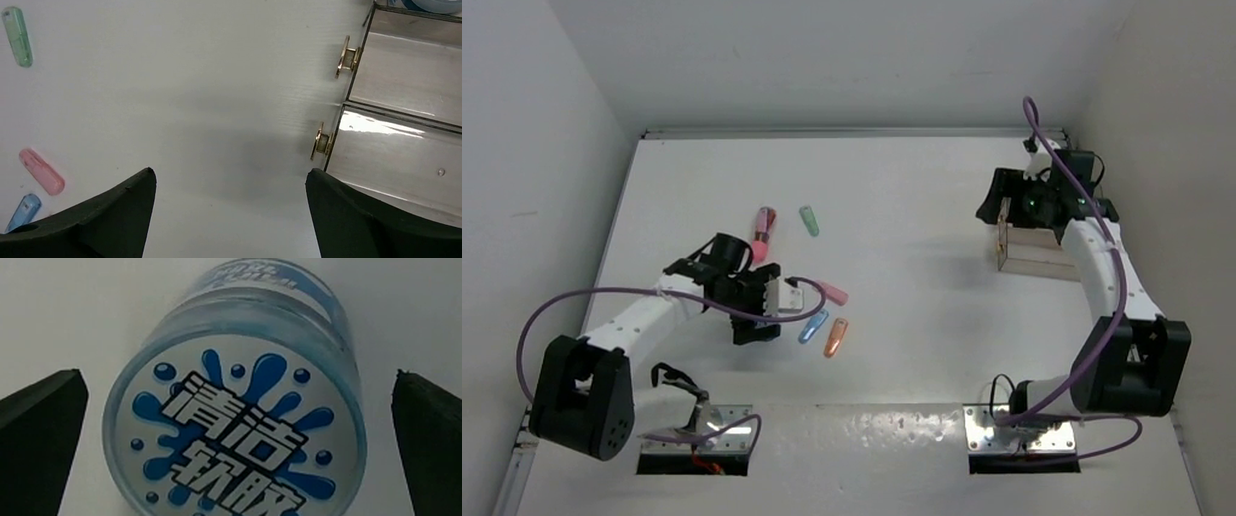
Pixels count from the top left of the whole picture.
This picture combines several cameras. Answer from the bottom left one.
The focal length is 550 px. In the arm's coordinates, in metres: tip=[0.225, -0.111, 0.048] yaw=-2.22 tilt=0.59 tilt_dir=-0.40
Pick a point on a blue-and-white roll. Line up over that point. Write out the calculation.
Blue-and-white roll: pixel (235, 451)
Going straight down, the gripper lands at: (233, 385)
Offset right in the image ≈ 0.005 m
Offset up in the image ≈ -0.008 m
Image right, in the arm's axes = (cos(yaw), sin(yaw)) = (cos(-2.22), sin(-2.22)) = (-0.605, -0.797)
Image up, in the arm's axes = (-sin(yaw), cos(yaw)) = (0.797, -0.605)
Move = offset right × image right + offset up × image up = 0.005 × (-0.605, -0.797) + (-0.008) × (0.797, -0.605) = (-0.009, 0.001) m
Goal = tip + move = (0.225, -0.111) + (-0.009, 0.001) = (0.216, -0.110) m
Length of the move = √((-0.009)² + 0.001²) = 0.009 m
Lined up to begin with (within 0.02 m)? 0.009 < 0.02, so yes
